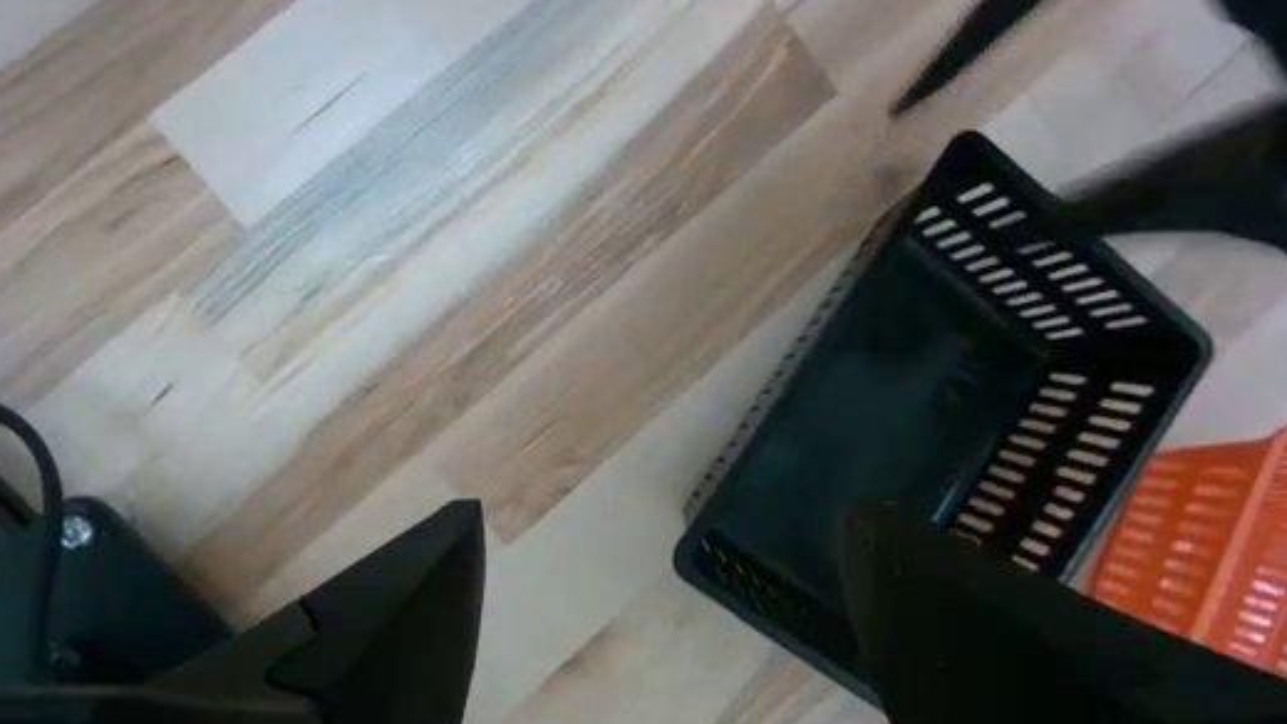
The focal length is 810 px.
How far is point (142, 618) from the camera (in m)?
0.228
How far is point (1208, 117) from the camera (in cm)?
31.3
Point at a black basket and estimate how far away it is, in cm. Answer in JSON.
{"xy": [973, 395], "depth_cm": 29.9}
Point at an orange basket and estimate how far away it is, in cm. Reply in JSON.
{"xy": [1251, 601], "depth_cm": 32.9}
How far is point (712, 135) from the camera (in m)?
0.276
